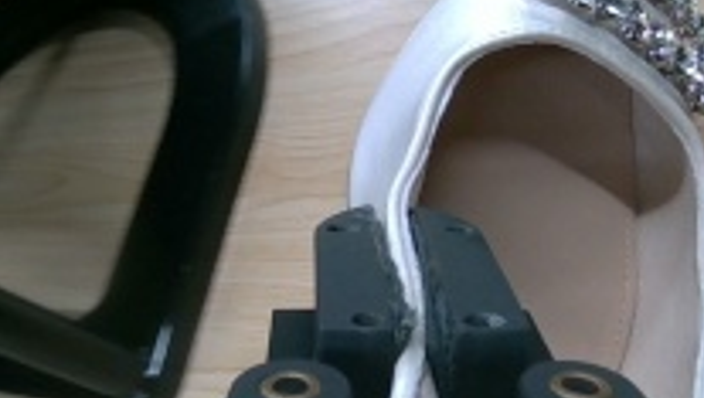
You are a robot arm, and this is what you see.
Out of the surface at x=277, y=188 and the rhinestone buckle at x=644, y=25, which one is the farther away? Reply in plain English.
The surface at x=277, y=188 sits farther back.
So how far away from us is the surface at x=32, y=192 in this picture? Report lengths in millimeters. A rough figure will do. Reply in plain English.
Around 333 millimeters.
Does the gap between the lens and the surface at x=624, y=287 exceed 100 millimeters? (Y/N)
Y
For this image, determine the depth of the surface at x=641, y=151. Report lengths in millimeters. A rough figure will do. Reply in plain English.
172 millimeters from the camera.
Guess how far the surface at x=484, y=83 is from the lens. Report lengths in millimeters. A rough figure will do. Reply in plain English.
The camera is 164 millimeters from the surface at x=484, y=83.
